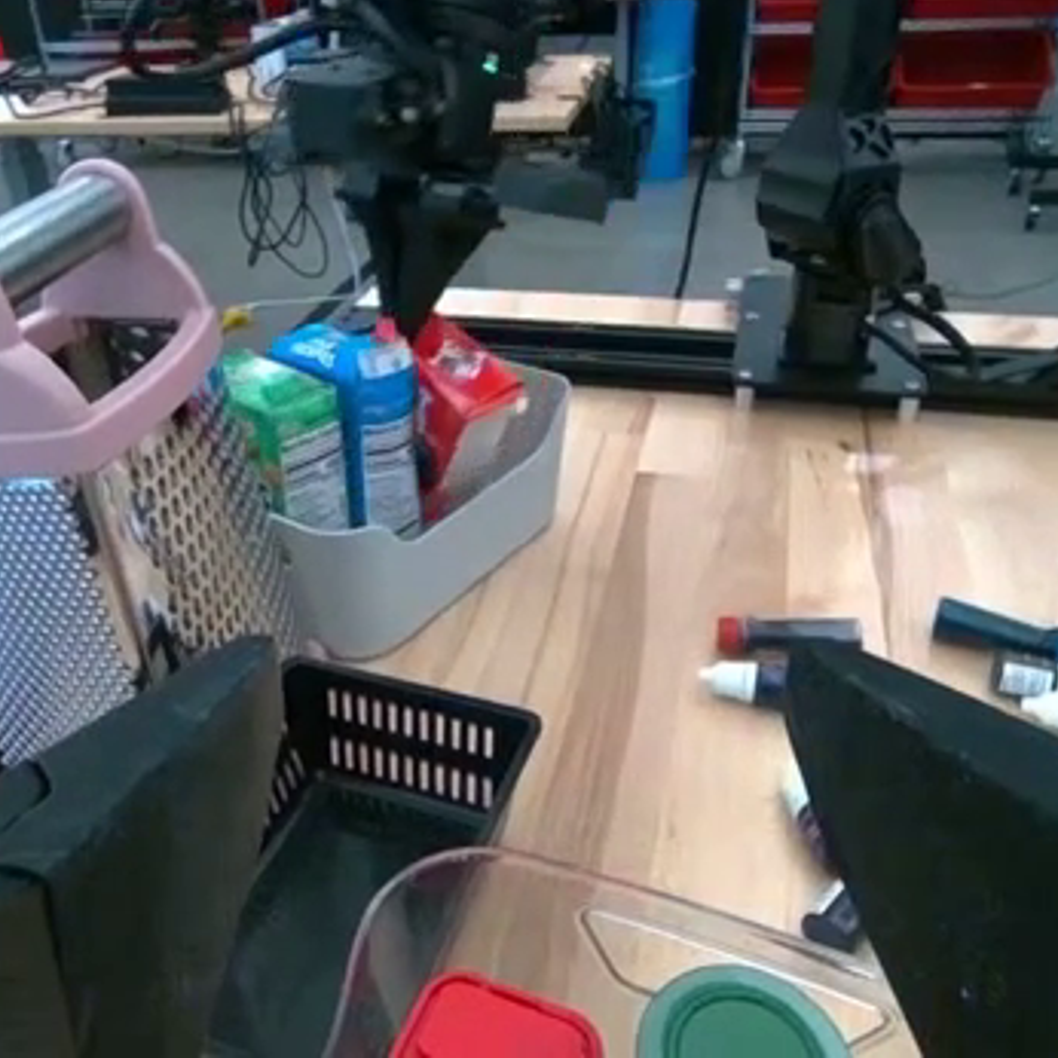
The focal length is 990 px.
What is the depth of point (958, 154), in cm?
435.0
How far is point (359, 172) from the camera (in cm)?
46.4
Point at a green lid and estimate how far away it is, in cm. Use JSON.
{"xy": [726, 1013], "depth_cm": 22.0}
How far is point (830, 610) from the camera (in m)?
0.50
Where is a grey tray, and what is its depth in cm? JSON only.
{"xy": [377, 582], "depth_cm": 46.4}
